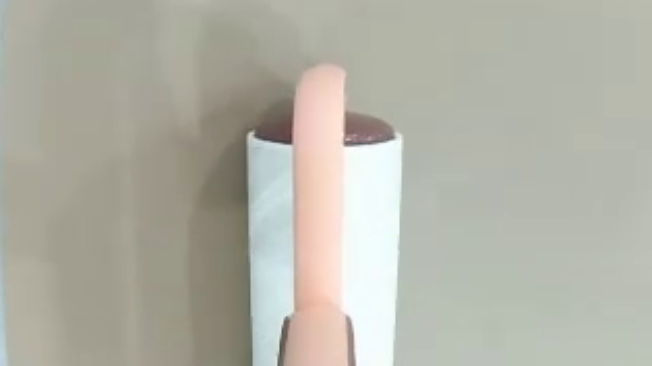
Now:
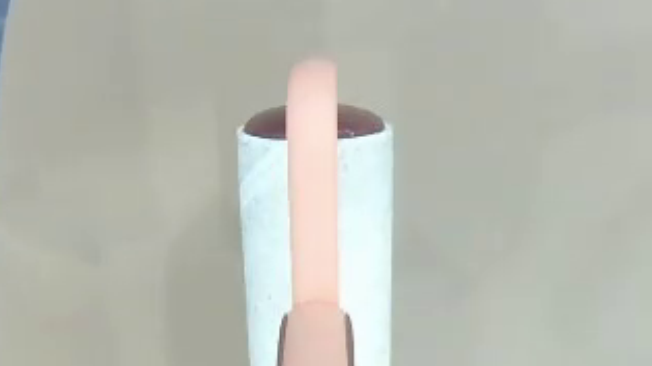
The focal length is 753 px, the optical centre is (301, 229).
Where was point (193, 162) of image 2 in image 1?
[248, 224]
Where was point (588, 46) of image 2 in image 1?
[594, 19]
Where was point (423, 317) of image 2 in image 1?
[476, 331]
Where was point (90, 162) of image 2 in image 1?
[126, 252]
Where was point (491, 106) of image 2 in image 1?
[523, 97]
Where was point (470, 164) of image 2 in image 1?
[509, 162]
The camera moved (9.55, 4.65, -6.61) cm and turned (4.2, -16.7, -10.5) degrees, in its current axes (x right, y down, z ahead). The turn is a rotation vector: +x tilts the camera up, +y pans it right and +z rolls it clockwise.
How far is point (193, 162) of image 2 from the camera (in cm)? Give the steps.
In image 1: (248, 224)
Lens distortion: small
Without the rotation = (248, 224) rotated by (-4.2, 16.7, 10.5) degrees = (466, 291)
Disparity in x = 466 - 193 = 273 px
Pixels from centre = 466 - 301 = 165 px
Depth = (focal length × move right - pixels from centre × move ahead) / disparity = (753 × 9.55 - 165 × (-6.61)) / 273 = (7191.15 - (-1090.65)) / 273 = 8281.8 / 273 = 30.3 cm
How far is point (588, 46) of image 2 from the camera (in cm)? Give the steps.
In image 1: (594, 19)
Lens distortion: too large to triangulate
Depth by eye ≈ 33.3 cm
